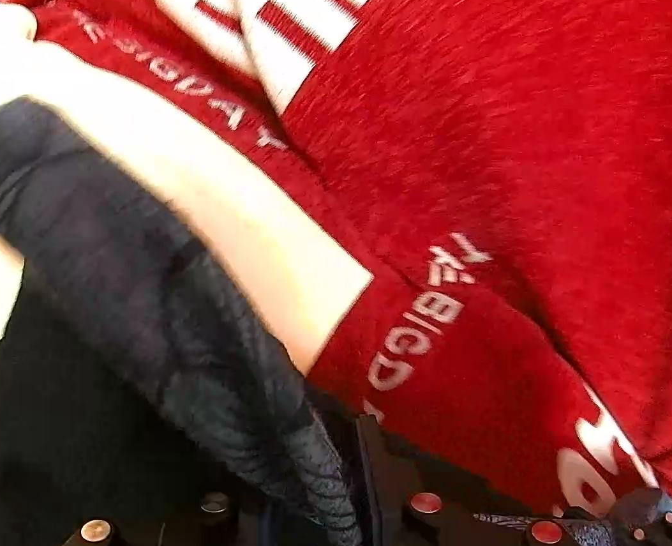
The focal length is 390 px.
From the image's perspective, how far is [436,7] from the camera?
200mm

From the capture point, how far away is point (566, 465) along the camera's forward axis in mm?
280

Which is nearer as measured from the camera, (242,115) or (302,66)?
(302,66)

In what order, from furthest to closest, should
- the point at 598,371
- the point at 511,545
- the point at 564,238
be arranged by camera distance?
the point at 598,371
the point at 564,238
the point at 511,545

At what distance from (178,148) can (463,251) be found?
0.226 m

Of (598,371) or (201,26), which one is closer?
(201,26)

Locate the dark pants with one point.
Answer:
(165,299)

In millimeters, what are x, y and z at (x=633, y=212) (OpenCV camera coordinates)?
(212, -51, 221)

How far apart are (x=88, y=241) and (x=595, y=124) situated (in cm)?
29.2

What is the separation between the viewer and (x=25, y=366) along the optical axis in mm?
131

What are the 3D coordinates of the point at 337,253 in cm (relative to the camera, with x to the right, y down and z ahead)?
(0.1, -1.3, 25.9)

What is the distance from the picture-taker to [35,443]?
0.117 m

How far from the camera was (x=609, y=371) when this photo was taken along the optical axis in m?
0.289

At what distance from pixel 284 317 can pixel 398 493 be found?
0.494 ft

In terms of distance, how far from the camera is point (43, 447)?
0.118m

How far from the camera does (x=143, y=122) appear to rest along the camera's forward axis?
22.0cm

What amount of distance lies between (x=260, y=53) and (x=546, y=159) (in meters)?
0.200

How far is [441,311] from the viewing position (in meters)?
0.317
